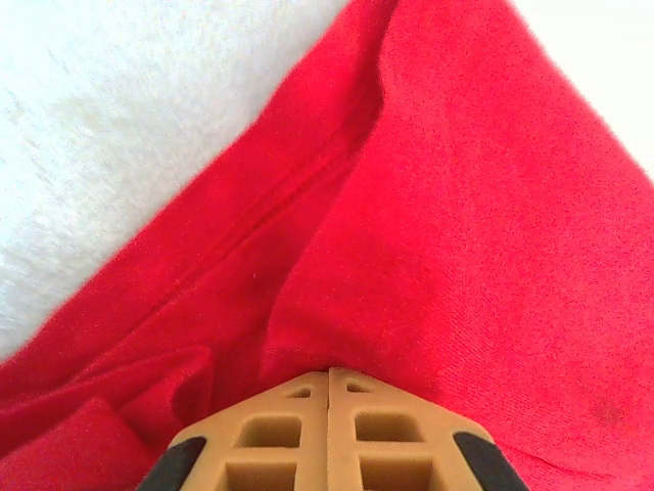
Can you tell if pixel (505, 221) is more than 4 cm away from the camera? yes
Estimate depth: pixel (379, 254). 8.2 cm
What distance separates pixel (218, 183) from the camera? 8.6 cm
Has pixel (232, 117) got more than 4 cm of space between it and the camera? yes
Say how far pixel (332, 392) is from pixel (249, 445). 1.8 cm
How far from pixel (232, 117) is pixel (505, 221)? 6.8 cm
